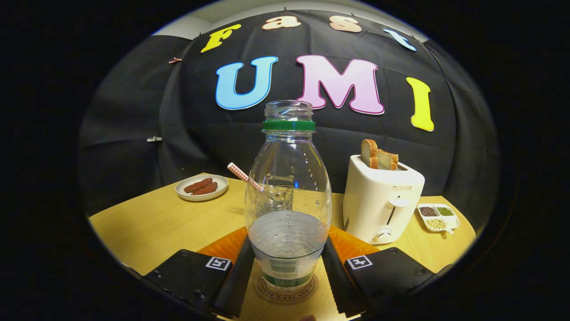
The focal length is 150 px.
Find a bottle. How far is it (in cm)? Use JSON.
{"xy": [287, 196], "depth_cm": 8.3}
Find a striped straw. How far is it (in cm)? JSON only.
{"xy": [232, 167], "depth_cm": 25.2}
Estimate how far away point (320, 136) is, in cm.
49.8
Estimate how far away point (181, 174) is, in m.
0.774
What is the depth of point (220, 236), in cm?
23.4
